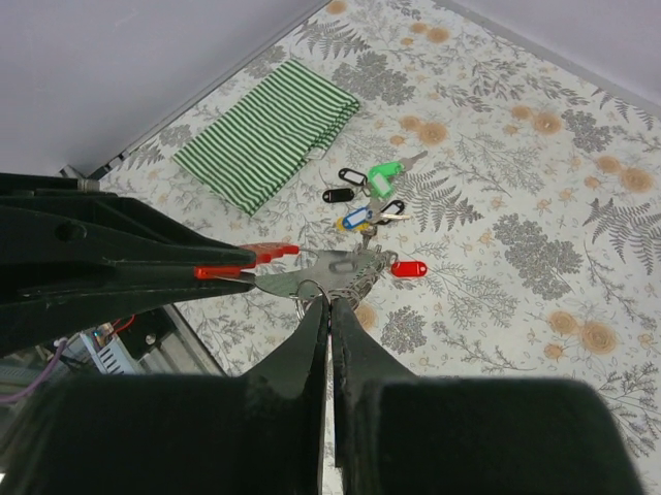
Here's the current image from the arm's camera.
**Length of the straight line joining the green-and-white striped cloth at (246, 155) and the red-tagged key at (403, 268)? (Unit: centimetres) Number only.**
31.9

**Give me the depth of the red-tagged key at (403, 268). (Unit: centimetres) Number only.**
55.1

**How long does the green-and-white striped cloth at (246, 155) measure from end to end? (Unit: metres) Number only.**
0.268

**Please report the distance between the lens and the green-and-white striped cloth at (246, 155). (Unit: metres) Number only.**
0.661

